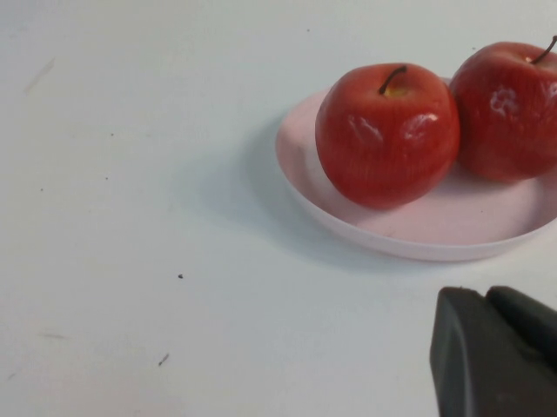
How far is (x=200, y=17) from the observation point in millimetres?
540

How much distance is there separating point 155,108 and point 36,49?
6.82 inches

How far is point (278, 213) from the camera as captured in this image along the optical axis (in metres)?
0.318

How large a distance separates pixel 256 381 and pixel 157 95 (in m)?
0.271

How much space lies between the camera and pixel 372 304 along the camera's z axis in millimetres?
265

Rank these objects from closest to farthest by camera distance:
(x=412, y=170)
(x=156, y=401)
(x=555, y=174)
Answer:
1. (x=156, y=401)
2. (x=412, y=170)
3. (x=555, y=174)

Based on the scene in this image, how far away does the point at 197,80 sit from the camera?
44.4cm

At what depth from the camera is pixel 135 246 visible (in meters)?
0.302

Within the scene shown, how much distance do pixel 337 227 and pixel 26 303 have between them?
170 millimetres

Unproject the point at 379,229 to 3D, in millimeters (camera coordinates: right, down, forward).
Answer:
(60, 8, 303)

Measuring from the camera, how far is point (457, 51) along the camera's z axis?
1.511ft

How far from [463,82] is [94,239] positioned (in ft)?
0.753

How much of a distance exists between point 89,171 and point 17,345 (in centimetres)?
13.6

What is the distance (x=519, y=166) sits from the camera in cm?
29.5

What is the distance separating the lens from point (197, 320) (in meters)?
0.263

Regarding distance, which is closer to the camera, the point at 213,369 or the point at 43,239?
the point at 213,369

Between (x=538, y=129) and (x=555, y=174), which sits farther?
(x=555, y=174)

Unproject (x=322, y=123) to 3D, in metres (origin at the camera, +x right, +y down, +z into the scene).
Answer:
(0.026, -0.050, 0.286)

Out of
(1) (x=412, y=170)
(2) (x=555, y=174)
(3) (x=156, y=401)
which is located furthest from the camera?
(2) (x=555, y=174)

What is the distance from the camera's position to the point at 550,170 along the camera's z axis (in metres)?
0.329

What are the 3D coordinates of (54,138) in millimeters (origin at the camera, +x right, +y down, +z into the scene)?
(-161, -56, 387)

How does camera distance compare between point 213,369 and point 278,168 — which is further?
point 278,168

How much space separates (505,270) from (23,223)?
0.910ft
